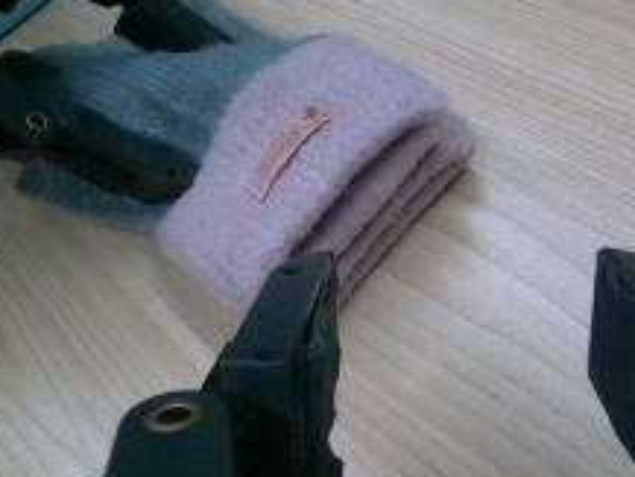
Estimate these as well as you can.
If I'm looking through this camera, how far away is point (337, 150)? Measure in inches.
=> ~6.5 in
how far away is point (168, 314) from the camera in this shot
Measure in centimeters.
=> ~20.3 cm
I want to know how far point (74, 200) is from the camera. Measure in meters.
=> ~0.223 m
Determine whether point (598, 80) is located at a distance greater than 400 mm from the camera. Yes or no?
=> no
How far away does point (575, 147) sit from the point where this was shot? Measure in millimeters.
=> ~189 mm
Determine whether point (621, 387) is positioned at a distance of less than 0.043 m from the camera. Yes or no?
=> no
